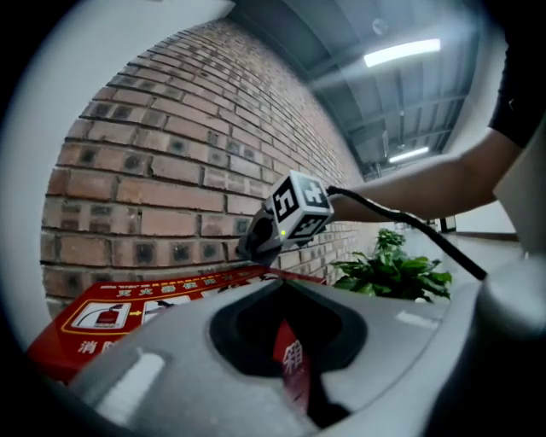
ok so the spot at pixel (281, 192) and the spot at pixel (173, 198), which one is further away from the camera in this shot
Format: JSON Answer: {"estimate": "spot at pixel (173, 198)"}
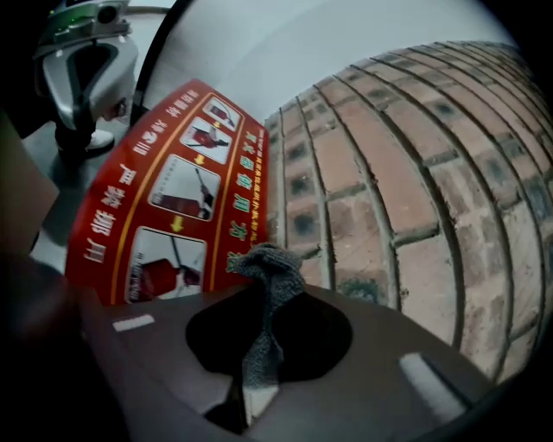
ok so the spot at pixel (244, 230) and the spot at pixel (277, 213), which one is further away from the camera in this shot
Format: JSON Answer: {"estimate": "spot at pixel (277, 213)"}
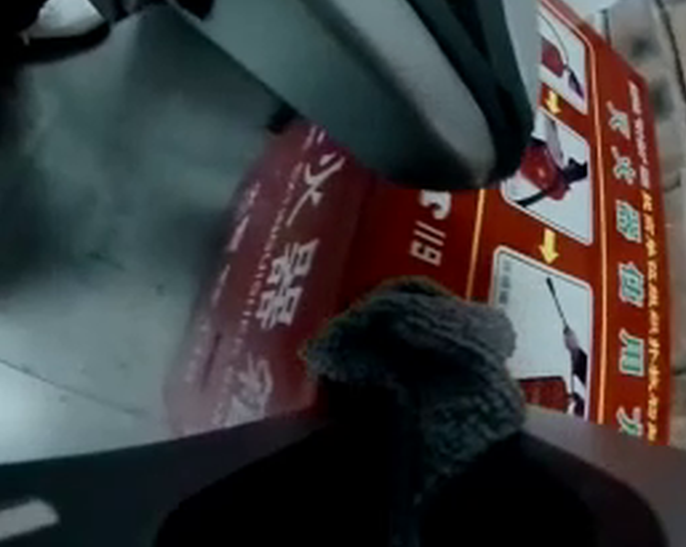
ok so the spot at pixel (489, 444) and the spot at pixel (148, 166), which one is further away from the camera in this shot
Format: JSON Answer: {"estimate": "spot at pixel (148, 166)"}
